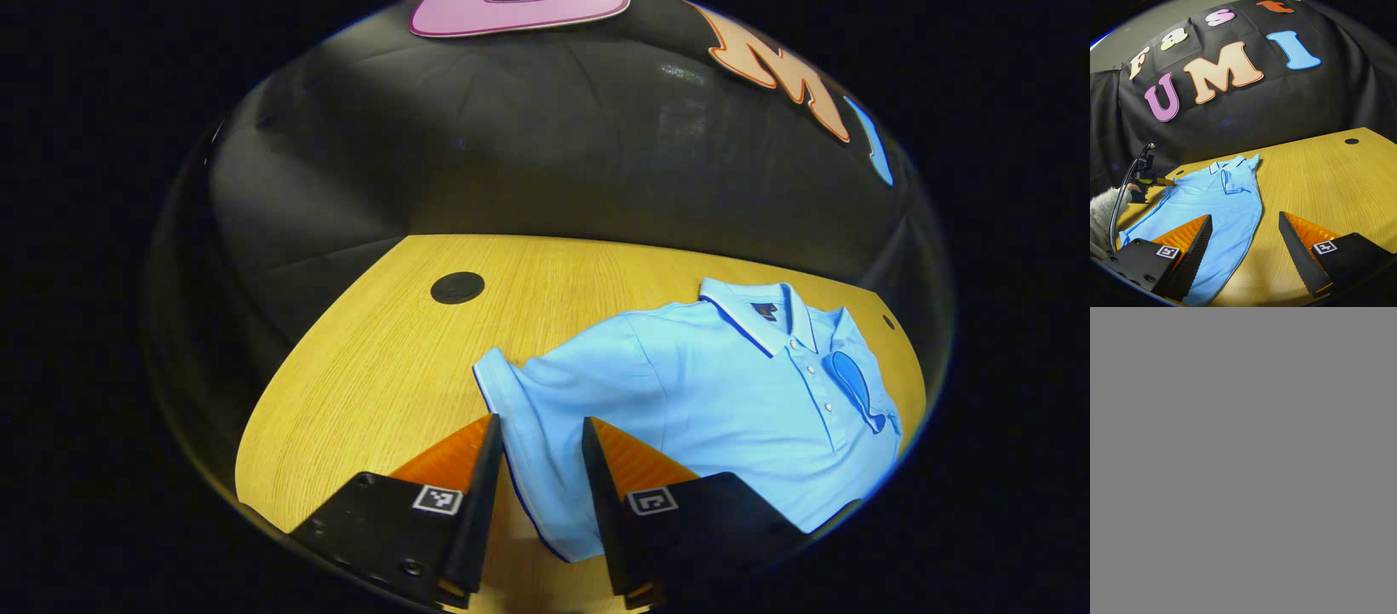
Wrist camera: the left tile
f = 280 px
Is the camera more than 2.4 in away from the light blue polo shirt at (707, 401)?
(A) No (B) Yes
B
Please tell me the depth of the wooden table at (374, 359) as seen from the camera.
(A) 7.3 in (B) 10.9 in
A
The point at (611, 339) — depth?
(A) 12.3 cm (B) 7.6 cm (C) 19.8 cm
C
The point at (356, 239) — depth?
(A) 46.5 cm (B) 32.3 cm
B
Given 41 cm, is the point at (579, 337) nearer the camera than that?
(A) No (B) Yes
B
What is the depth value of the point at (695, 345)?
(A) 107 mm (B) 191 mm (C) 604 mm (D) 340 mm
B
